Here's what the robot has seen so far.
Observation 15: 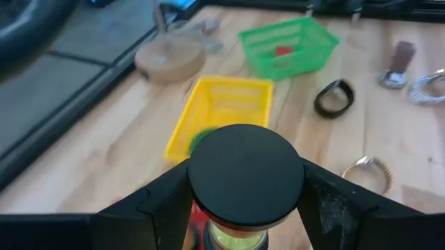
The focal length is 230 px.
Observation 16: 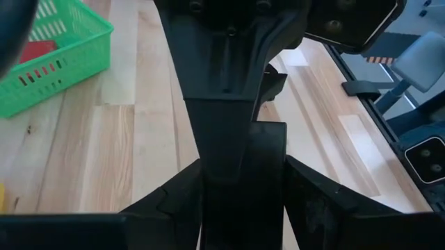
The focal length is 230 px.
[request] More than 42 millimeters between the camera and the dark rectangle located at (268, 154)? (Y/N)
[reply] Y.
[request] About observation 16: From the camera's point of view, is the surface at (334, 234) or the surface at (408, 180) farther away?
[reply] The surface at (408, 180).
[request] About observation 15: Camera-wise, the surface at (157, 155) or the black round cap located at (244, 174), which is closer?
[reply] The black round cap located at (244, 174).
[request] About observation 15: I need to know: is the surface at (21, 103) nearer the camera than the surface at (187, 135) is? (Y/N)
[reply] N.
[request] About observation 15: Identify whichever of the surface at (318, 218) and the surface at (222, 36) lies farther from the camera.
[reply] The surface at (222, 36).
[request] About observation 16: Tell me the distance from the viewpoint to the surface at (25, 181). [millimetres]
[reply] 201 millimeters.
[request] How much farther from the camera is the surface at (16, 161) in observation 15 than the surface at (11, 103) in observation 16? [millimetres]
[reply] 108 millimeters.
